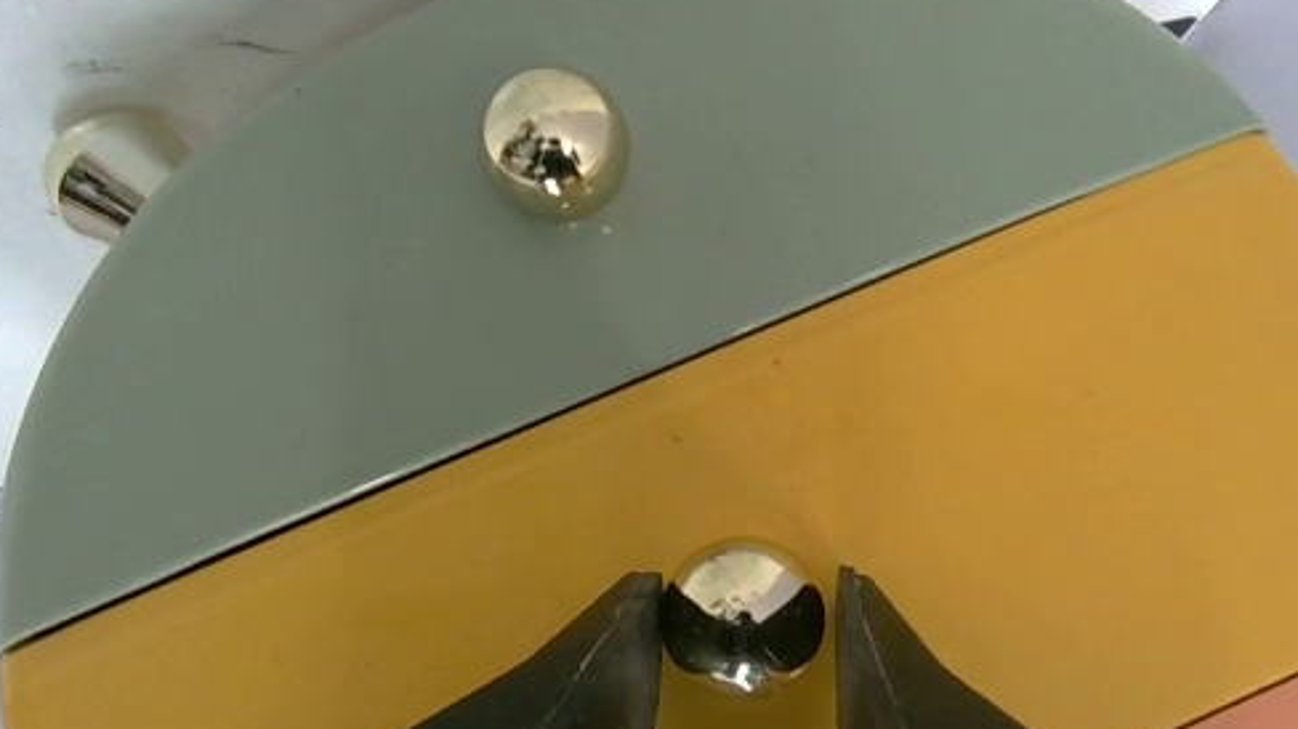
Do you know how wide the chrome knob at 740,610 is? 2.1 centimetres.
i need the depth for the chrome knob at 740,610 13.4 centimetres.
